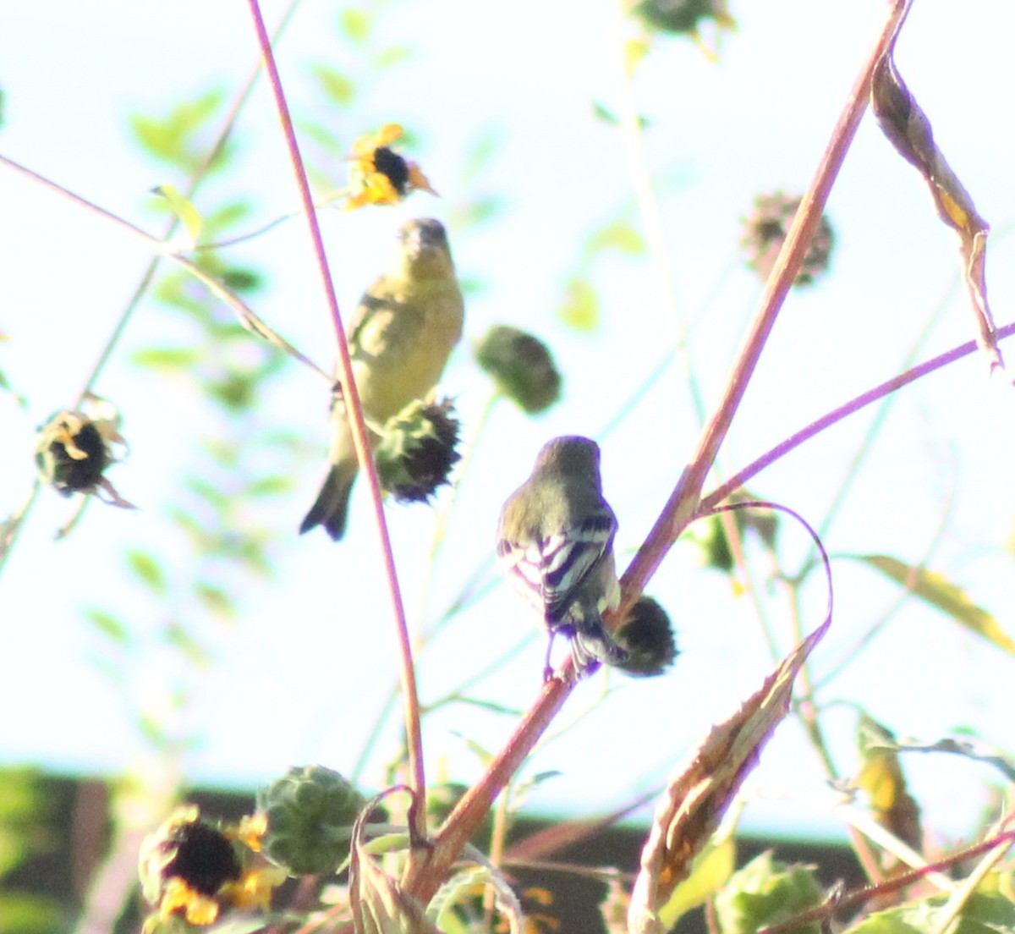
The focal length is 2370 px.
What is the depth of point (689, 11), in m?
1.087
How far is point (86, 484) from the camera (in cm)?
87.4
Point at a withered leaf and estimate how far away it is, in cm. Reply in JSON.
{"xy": [940, 186], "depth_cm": 68.6}
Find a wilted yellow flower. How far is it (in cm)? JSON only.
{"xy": [81, 450], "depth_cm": 87.5}
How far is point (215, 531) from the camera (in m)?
1.200
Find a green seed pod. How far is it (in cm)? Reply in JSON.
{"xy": [309, 819], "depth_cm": 77.7}
